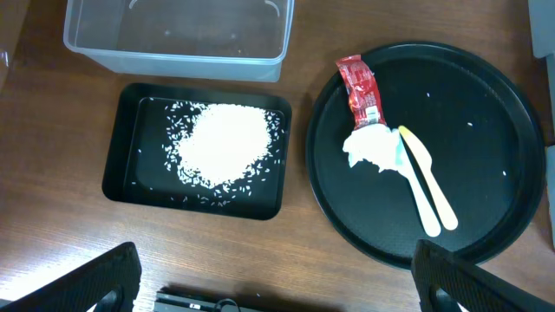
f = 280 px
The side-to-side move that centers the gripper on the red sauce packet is 13.4 cm right.
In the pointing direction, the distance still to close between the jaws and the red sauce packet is 35.9 cm.
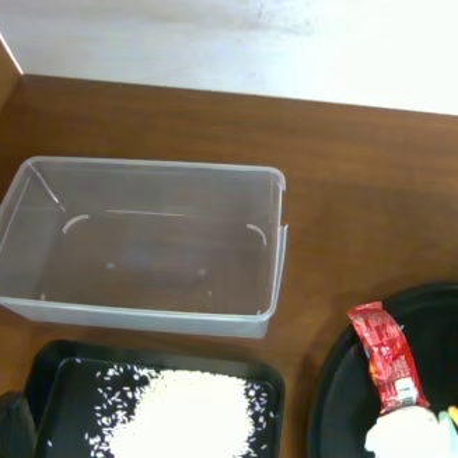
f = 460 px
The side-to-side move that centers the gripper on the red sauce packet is 14.1 cm right.
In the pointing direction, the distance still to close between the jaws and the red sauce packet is 31.0 cm.
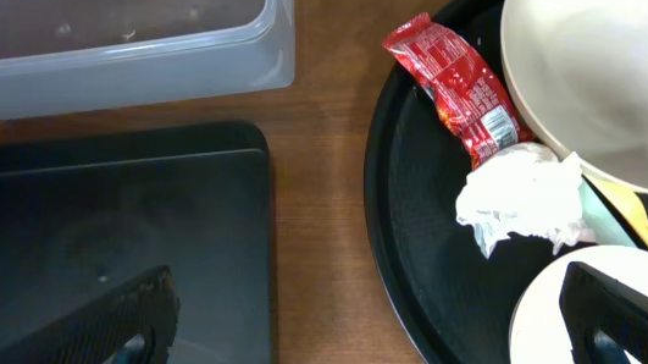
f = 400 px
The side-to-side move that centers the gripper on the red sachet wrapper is 5.3 cm right.
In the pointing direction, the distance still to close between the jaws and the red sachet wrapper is 19.8 cm.
